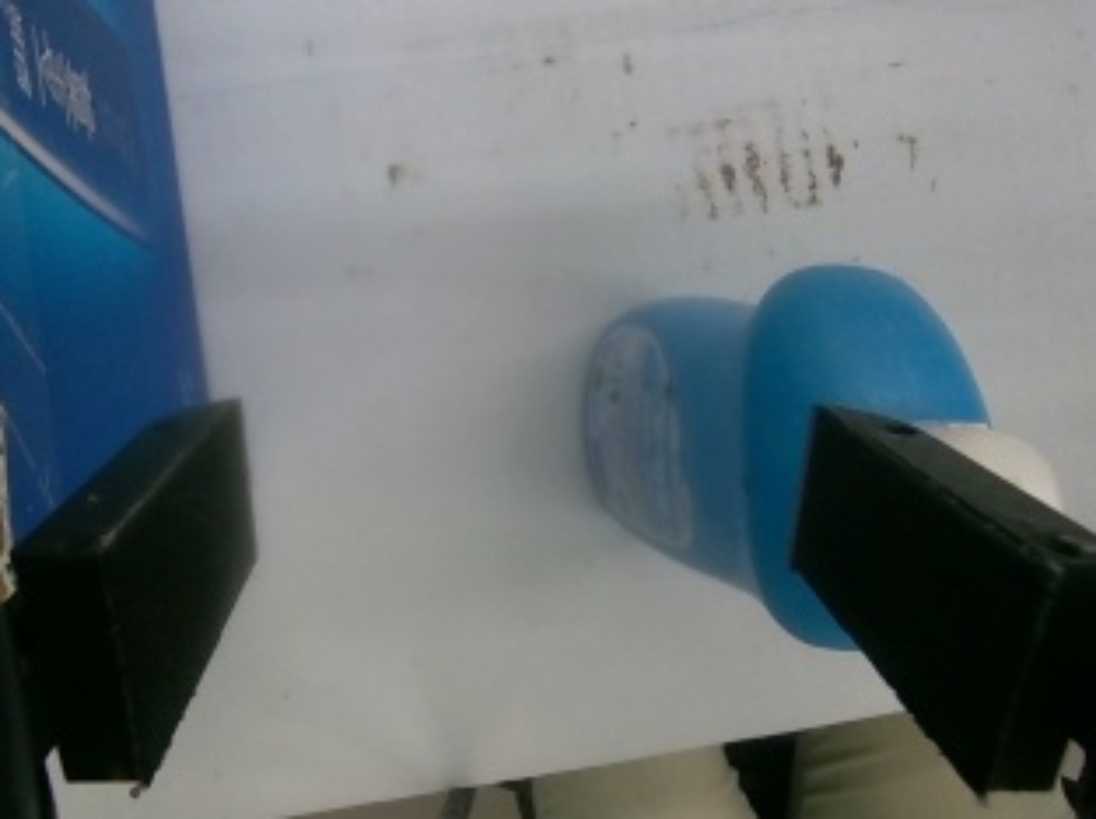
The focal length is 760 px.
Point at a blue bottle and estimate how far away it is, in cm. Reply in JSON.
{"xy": [712, 372], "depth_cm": 18.3}
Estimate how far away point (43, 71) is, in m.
0.18
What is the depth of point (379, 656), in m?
0.32
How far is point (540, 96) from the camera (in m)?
0.30
